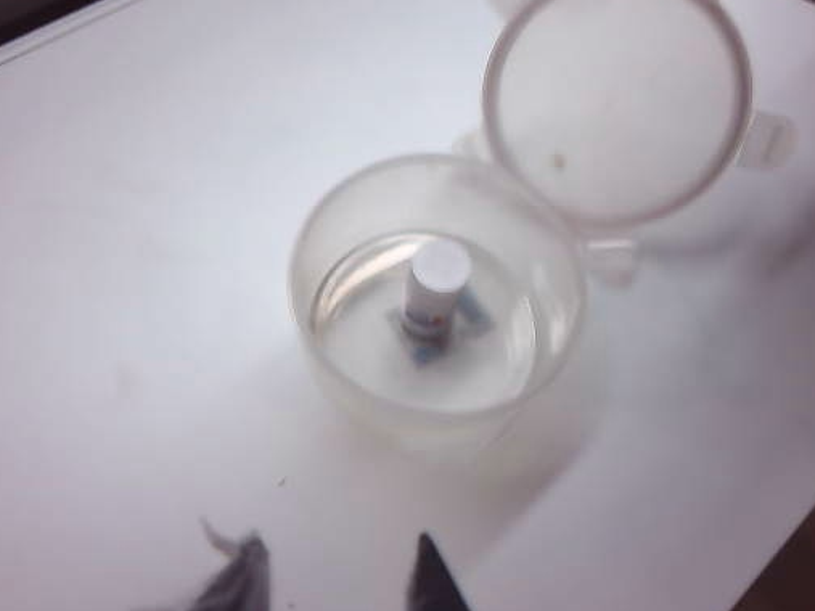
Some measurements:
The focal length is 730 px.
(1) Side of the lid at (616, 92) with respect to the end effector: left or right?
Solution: right
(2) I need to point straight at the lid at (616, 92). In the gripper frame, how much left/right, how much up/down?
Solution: right: 120 millimeters, down: 32 millimeters
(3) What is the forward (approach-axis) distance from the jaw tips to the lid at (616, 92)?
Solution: 346 millimeters
